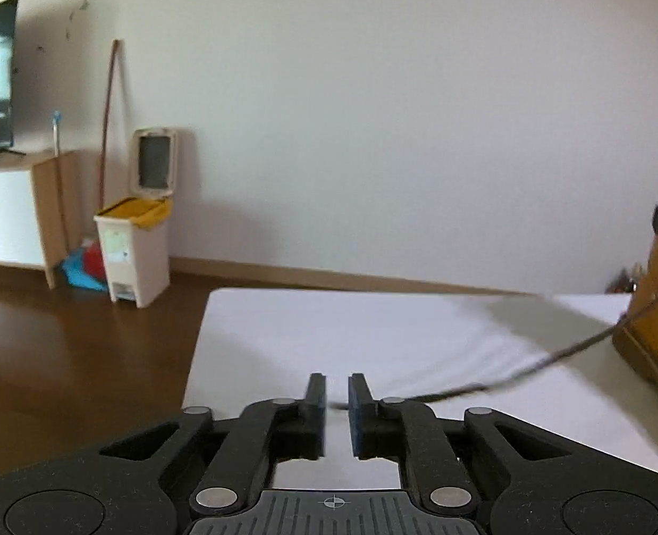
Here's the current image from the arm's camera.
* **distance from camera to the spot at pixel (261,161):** 1.52 m
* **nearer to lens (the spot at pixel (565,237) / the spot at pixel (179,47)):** the spot at pixel (179,47)
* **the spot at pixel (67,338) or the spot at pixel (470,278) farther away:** the spot at pixel (470,278)
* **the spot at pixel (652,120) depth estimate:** 1.26 m
